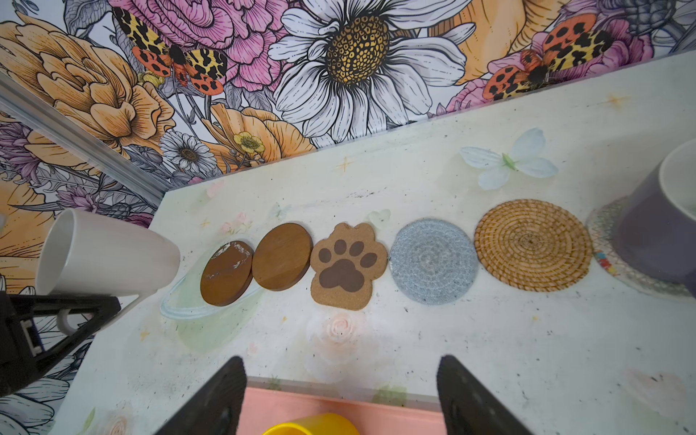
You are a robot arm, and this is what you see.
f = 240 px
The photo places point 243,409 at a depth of 0.310 meters.
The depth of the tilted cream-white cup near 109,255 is 0.235 meters.
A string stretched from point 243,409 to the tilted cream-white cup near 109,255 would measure 0.228 meters.
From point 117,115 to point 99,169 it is 0.165 meters.
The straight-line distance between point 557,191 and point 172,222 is 0.723 meters.
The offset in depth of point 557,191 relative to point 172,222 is -0.288 meters.
